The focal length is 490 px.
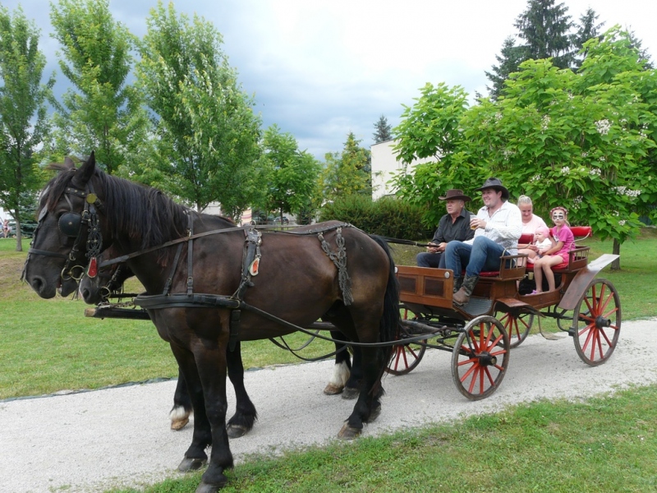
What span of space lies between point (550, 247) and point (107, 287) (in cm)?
517

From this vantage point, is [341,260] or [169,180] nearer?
[341,260]

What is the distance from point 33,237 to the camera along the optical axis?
3.17 m

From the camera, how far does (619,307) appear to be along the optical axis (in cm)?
646

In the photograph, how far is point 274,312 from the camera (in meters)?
3.73

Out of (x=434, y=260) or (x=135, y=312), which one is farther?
(x=434, y=260)

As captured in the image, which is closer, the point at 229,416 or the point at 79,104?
the point at 229,416

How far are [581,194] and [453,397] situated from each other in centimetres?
884

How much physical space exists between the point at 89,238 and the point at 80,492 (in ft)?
5.67

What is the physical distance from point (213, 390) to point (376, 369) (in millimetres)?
1632

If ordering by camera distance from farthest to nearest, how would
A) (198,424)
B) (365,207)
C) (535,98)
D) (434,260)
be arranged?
(365,207), (535,98), (434,260), (198,424)

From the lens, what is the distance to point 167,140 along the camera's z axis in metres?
12.6

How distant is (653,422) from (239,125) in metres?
11.2

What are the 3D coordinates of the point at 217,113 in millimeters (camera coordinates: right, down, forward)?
(-2824, -3366, 12312)

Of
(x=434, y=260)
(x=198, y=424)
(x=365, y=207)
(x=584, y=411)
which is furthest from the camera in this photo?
(x=365, y=207)

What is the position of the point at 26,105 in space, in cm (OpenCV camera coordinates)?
(-958, -447, 1540)

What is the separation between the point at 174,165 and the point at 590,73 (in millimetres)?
11447

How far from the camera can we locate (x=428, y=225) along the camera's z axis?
1427cm

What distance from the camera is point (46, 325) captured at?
31.1 ft

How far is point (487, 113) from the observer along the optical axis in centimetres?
1168

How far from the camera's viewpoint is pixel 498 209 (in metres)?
5.71

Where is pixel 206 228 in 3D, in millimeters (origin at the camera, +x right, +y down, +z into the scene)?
(-920, -139, 3662)

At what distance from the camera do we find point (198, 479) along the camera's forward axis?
11.3 ft
